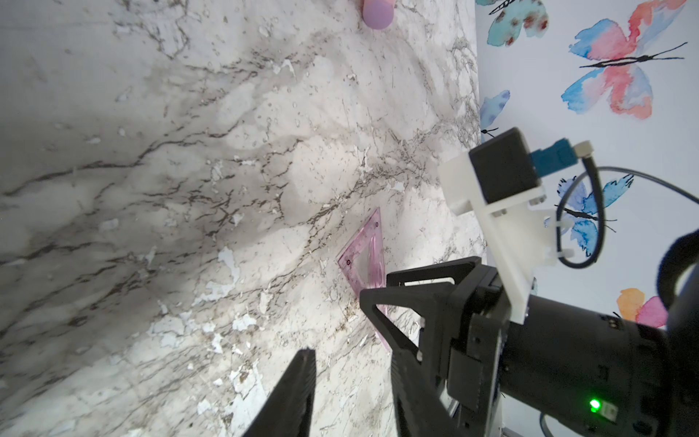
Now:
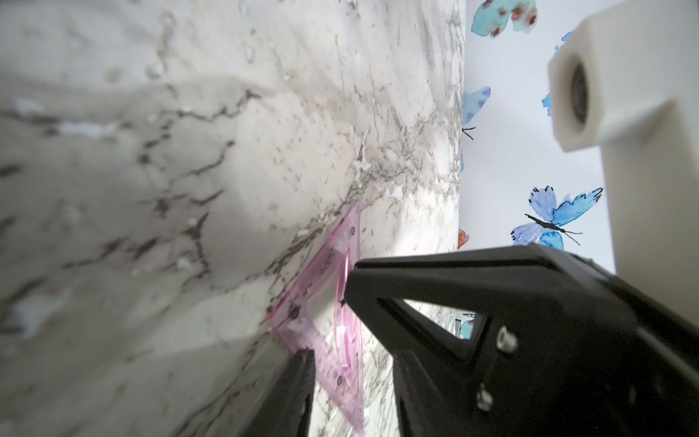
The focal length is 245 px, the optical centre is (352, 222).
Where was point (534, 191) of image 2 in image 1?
[562, 182]
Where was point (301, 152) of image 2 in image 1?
[324, 163]
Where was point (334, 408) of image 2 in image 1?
[351, 316]
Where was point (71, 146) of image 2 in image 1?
[245, 167]
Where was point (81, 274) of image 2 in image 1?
[247, 208]
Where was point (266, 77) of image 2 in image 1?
[305, 131]
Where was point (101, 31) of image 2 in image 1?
[252, 130]
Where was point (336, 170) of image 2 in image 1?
[346, 172]
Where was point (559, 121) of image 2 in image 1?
moved
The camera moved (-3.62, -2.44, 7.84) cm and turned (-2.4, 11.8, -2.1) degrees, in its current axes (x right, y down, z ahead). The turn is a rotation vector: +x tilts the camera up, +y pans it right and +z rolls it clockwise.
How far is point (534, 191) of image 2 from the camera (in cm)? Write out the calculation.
In image 1: (562, 182)
Lens distortion: small
With the camera's turn undone = (562, 182) rotated by (2.4, -11.8, 2.1) degrees = (489, 183)
Shift in x = 489 - 534 = -45 px
Pixels from centre = 489 - 352 = 137 px
Depth = (focal length * move right - pixels from centre * move ahead) / shift = (245 * (-3.62) - 137 * 7.84) / (-45) = (-886.9 - 1074.08) / (-45) = -1960.98 / (-45) = 43.6 cm
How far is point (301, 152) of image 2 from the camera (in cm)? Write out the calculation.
In image 1: (324, 163)
Lens distortion: small
With the camera's turn undone = (324, 163) rotated by (2.4, -11.8, 2.1) degrees = (273, 147)
Shift in x = 273 - 301 = -28 px
Pixels from centre = 273 - 352 = -79 px
Depth = (focal length * move right - pixels from centre * move ahead) / shift = (245 * (-3.62) - (-79) * 7.84) / (-28) = (-886.9 - (-619.36)) / (-28) = -267.54 / (-28) = 9.6 cm
